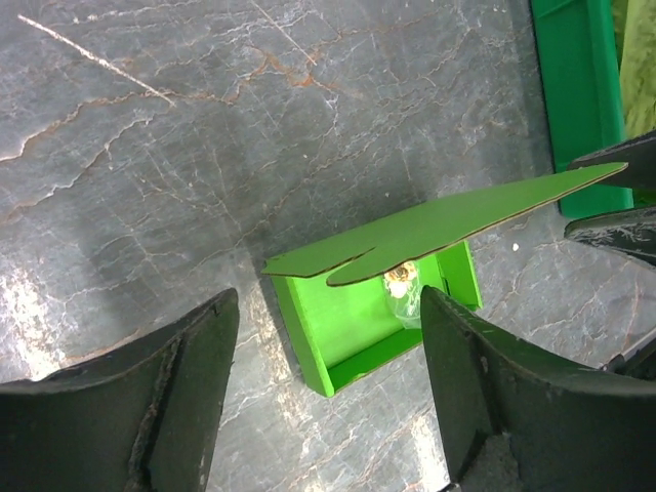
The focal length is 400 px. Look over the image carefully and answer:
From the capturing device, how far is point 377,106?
0.869 feet

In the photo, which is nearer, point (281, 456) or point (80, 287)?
point (80, 287)

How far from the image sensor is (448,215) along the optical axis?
175 mm

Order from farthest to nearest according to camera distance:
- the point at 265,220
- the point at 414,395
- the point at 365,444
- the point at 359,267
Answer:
1. the point at 414,395
2. the point at 365,444
3. the point at 265,220
4. the point at 359,267

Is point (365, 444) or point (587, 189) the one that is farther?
point (587, 189)

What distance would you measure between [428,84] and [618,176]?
13.6 cm

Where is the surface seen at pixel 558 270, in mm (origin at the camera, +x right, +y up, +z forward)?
(202, -21, 361)

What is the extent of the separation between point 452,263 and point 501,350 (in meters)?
0.197

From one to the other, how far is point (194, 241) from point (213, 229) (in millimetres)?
12

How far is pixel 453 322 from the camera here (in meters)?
0.112

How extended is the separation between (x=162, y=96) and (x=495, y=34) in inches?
10.49

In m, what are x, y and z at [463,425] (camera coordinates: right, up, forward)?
(0.034, -0.047, 0.104)

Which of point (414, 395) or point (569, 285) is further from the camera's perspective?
point (569, 285)

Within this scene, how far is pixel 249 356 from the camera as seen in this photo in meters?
0.222

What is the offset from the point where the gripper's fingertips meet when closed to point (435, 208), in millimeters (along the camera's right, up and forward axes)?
(56, 40, 64)

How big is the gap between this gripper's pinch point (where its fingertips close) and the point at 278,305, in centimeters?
8.8

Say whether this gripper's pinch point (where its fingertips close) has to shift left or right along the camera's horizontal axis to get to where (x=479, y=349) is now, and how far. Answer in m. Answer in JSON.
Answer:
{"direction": "right", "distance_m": 0.036}

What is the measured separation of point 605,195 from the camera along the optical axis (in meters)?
0.315

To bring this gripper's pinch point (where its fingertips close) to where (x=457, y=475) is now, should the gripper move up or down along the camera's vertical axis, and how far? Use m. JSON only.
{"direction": "down", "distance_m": 0.042}

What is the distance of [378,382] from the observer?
0.867ft

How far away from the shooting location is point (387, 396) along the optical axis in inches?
10.55

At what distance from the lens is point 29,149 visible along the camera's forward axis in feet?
0.573

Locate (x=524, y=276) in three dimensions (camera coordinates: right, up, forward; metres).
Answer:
(0.160, -0.025, 0.338)

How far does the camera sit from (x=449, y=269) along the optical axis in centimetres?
28.3

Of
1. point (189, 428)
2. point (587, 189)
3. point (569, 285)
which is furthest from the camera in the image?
point (569, 285)

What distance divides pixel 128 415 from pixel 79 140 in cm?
16.0

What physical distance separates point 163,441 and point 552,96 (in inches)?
14.95
